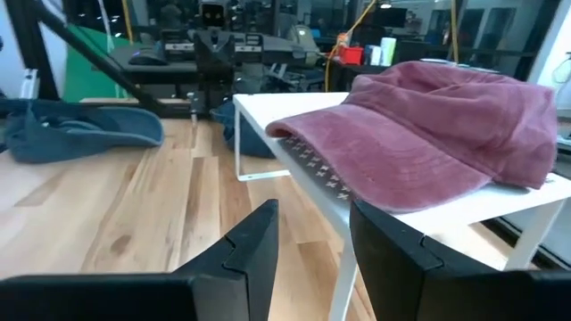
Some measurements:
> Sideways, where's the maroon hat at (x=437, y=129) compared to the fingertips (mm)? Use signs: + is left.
-94
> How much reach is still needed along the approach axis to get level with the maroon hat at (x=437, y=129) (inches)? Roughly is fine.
4
